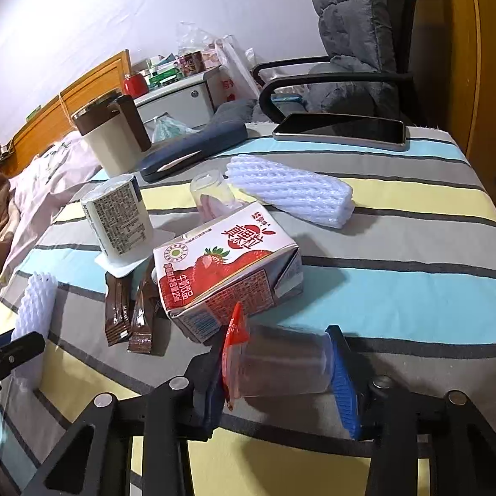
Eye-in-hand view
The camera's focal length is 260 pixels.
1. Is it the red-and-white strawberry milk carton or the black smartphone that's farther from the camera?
the black smartphone
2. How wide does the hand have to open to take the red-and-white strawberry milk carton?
2.7 in
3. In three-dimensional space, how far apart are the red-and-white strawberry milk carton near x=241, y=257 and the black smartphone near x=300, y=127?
9.4 in
